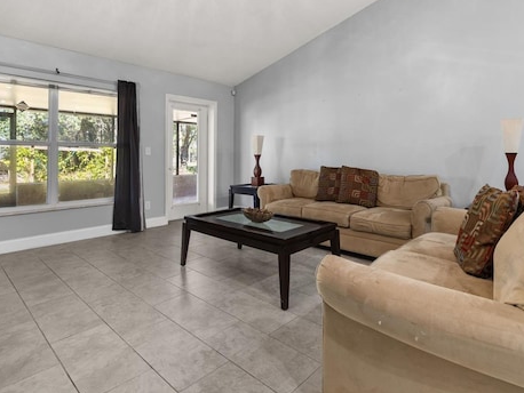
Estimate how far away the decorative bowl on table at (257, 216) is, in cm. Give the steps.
Endpoints: (242, 213), (273, 215)
Physical size ≈ 27.5 cm
Size in pixels = √((273 - 242)² + (215 - 213)²) = 31 px
Focal length ≈ 320 px
Depth = focal length × physical size / size in pixels = 320 × 27.5 / 31 = 283.9 cm
